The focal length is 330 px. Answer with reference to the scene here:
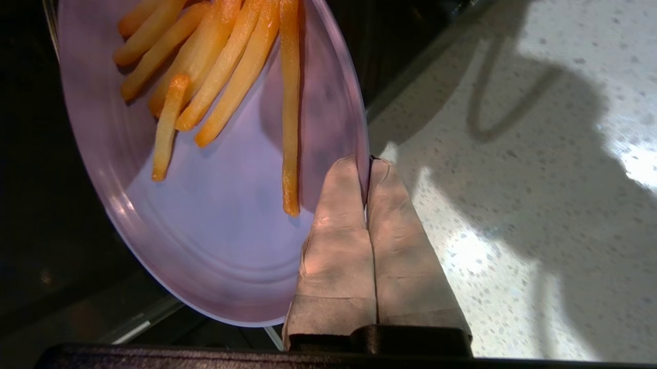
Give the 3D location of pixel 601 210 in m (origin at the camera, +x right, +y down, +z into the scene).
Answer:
(0.132, 0.012, 0.157)

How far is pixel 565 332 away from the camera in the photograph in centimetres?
18.3

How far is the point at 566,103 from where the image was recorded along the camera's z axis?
0.496ft

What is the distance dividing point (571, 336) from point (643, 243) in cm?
6.5

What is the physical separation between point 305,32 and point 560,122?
0.125m

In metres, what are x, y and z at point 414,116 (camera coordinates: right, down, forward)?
(0.050, -0.040, 0.191)

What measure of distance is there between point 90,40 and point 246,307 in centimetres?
17.0

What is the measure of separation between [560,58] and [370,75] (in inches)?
3.68

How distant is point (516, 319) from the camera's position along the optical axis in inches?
7.70

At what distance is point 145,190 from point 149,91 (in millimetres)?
60

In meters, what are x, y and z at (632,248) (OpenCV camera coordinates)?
(0.146, 0.030, 0.156)

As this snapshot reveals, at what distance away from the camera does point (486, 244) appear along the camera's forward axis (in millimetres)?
191

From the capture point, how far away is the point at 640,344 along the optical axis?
16.7 centimetres

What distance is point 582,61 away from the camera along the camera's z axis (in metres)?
0.143

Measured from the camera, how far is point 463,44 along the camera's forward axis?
0.167 metres

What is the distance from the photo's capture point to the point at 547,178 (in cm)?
16.5

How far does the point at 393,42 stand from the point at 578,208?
0.422ft

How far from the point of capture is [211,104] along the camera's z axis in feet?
0.574
